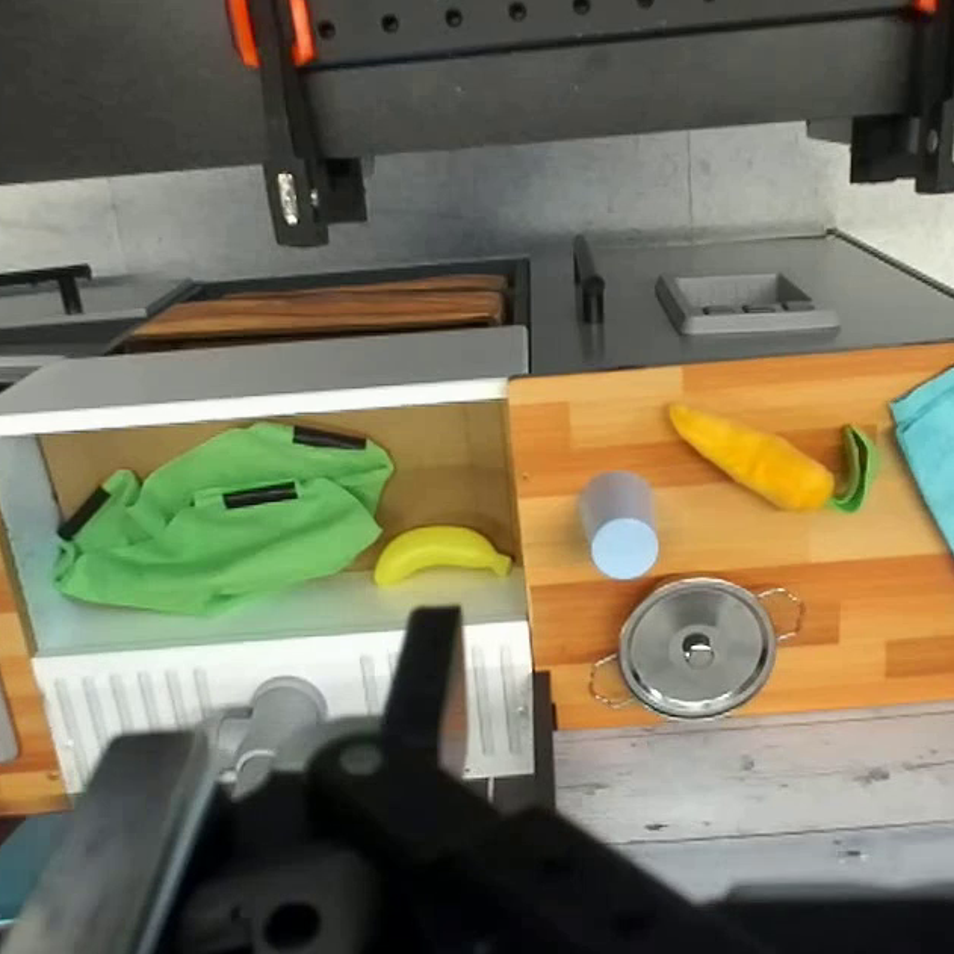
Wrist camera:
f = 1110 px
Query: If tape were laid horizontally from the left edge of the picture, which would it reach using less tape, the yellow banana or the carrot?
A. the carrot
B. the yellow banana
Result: B. the yellow banana
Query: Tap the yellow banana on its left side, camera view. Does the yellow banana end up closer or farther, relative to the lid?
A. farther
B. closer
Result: B. closer
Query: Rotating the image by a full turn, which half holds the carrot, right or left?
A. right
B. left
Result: A. right
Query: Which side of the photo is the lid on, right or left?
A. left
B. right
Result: B. right
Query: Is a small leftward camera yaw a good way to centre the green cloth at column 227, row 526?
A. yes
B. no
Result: A. yes
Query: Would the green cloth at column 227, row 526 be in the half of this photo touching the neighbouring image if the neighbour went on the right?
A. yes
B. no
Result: B. no
